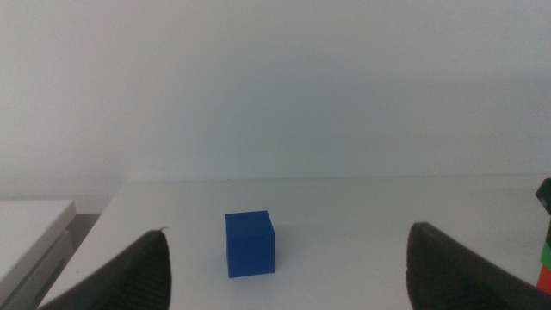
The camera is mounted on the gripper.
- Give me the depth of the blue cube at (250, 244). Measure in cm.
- 40.9 centimeters
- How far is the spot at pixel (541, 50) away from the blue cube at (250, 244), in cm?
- 53.5 centimeters
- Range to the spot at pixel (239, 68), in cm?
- 58.4 centimeters
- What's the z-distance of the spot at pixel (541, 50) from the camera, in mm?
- 596 millimeters
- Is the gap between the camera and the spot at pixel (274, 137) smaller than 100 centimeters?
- yes
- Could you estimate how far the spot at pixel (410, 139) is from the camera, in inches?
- 25.3 inches
